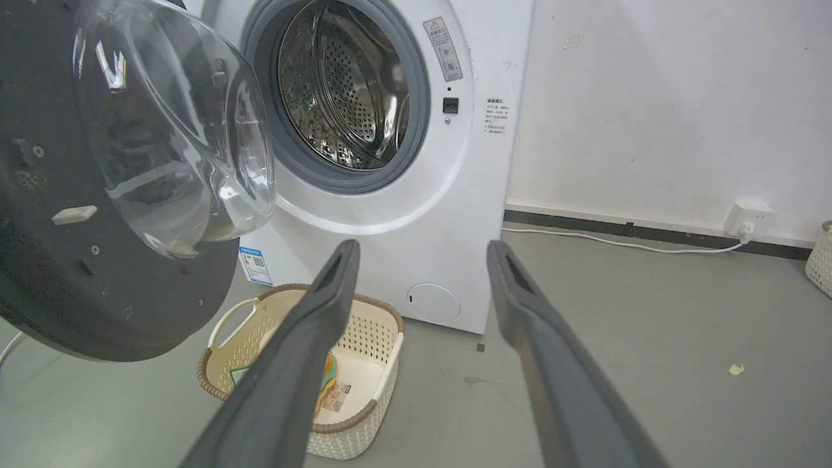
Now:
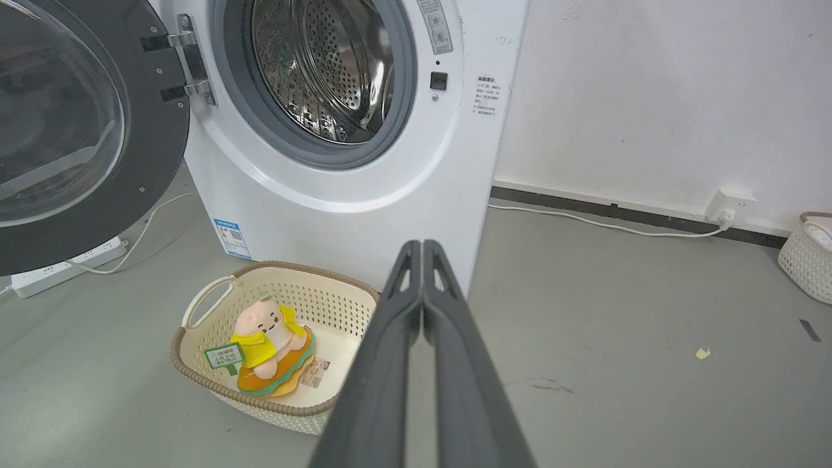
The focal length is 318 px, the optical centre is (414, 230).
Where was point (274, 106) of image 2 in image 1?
[298, 139]
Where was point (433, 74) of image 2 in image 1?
[445, 99]
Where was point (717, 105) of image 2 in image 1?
[723, 120]
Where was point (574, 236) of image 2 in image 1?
[591, 256]
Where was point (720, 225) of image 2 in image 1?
[740, 239]
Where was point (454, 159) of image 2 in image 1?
[468, 177]
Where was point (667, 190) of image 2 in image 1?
[682, 206]
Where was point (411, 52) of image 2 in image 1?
[424, 81]
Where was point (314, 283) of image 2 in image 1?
hidden
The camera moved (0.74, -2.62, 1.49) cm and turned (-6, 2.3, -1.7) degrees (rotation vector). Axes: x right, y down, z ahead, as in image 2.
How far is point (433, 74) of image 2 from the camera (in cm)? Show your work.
Same point in image 1: (445, 99)
Lens distortion: small
With the camera's turn undone = (445, 99) rotated by (6, -2.3, 1.7) degrees = (438, 60)
Shift in y = 60 - 74 = -14 px
Pixels from centre = 60 - 230 = -170 px
Depth = (focal length × move down - pixels from centre × move ahead) / shift = (318 × (-2.62) - (-170) × 1.49) / (-14) = (-833.16 - (-253.3)) / (-14) = -579.86 / (-14) = 41.4 cm
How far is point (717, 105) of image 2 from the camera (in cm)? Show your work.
Same point in image 1: (723, 120)
Lens distortion: too large to triangulate
Estimated depth ≈ 76.1 cm
